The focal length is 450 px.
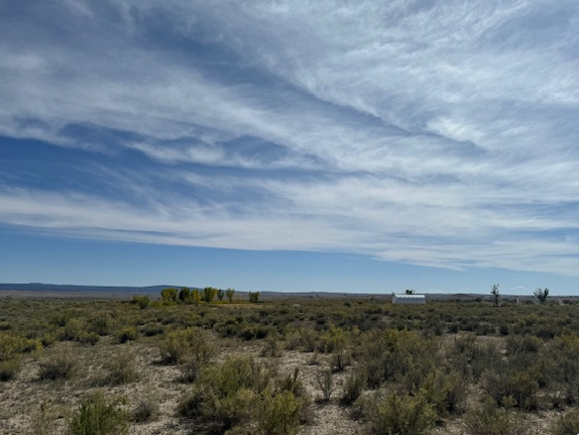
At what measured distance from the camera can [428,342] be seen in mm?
15631

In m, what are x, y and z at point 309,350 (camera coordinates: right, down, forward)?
(0.74, 5.03, 16.70)

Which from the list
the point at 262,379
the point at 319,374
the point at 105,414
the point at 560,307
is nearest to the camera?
the point at 105,414

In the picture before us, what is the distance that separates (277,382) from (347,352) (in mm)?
5638

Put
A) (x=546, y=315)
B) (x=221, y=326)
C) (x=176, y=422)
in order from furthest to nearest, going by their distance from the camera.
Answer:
(x=546, y=315)
(x=221, y=326)
(x=176, y=422)

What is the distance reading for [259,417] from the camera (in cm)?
729

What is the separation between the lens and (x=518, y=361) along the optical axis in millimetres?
12247

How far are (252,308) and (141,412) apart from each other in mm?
34610

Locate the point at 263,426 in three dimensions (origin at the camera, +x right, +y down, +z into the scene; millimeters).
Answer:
(-399, 3246, 6852)

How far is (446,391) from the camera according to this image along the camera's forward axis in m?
9.09

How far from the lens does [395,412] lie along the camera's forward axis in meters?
7.39

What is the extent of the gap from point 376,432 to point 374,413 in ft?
1.98

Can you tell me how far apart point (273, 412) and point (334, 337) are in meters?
9.92

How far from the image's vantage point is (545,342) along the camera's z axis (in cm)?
1879

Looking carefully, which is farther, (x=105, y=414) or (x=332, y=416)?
(x=332, y=416)

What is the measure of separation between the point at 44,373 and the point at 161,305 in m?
36.6

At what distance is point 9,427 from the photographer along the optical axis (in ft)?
27.1

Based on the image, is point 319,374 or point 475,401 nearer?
point 475,401

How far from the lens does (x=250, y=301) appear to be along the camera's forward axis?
68100 mm

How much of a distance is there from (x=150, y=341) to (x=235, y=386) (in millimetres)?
10358

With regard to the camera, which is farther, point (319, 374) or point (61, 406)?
point (319, 374)

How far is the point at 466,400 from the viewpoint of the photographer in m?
9.82

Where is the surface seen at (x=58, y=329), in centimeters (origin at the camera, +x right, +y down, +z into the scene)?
(-1068, 519, 2043)
